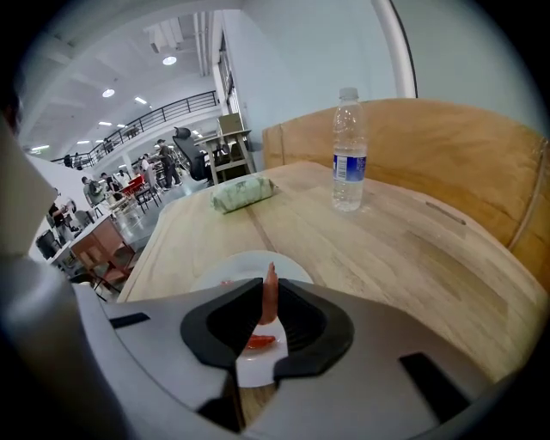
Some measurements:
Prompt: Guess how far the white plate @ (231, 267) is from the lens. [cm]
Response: 17.4 cm.

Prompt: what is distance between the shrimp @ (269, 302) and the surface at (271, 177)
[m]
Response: 0.523 m.

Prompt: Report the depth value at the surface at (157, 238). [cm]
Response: 28.9 cm.

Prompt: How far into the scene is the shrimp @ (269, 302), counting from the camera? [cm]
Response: 9.7 cm.

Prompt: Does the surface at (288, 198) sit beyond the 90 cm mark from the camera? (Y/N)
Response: N.

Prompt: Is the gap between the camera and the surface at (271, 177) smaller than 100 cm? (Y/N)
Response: Y.

